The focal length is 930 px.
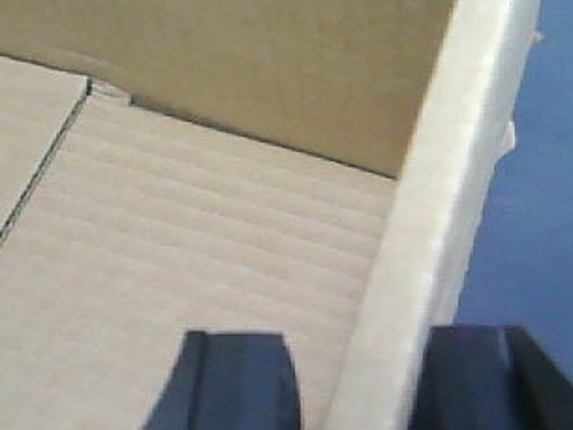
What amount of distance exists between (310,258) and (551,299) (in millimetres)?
238

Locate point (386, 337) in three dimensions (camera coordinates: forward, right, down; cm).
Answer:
(9.6, 1.0, 1.2)

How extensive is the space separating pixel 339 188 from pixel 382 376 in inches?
9.85

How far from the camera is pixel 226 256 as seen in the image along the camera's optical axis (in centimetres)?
33.0

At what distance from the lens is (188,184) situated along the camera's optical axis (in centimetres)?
34.3

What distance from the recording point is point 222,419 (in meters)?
0.09

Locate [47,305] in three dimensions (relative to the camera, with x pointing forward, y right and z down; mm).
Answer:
(325, -81, 30)

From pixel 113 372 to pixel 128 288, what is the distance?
3.0 cm

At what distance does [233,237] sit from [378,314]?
0.24m

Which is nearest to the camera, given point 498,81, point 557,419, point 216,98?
point 557,419

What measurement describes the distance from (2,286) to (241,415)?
0.845 feet

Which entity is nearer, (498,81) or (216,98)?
(498,81)

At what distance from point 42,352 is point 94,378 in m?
0.02

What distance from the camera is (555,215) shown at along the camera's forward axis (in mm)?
555

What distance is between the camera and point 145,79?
0.34 metres

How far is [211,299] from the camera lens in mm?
320

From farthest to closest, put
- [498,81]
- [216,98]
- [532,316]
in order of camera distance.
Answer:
[532,316] > [216,98] > [498,81]

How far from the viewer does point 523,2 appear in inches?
4.77

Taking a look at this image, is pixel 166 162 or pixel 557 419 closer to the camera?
pixel 557 419

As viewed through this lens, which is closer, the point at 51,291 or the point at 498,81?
the point at 498,81

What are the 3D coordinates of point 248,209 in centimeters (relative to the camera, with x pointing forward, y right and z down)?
(33.7, -1.4, -0.2)

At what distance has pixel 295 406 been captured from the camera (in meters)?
0.10

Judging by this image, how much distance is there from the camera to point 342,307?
12.91 inches
